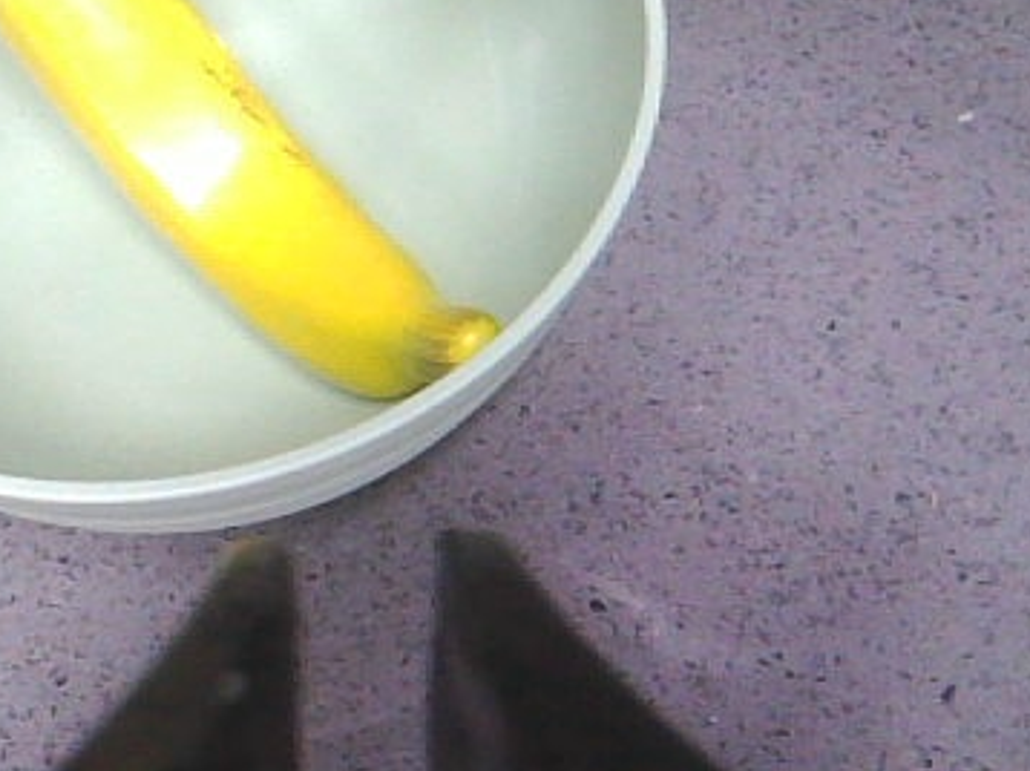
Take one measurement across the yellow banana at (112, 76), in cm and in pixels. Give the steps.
Real span ≈ 3.8 cm
Opposite edges: (63, 120), (193, 7)
Span in pixels = √((193 - 63)² + (120 - 7)²) = 172 px
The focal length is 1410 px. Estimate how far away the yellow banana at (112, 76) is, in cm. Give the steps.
Distance = focal length × real span / span in pixels = 1410 × 3.8 / 172 = 31.2 cm
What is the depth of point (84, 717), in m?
0.301
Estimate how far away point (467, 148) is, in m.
0.335
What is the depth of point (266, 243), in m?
0.301
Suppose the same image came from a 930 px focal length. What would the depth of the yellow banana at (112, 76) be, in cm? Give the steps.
Distance = focal length × real span / span in pixels = 930 × 3.8 / 172 = 20.5 cm
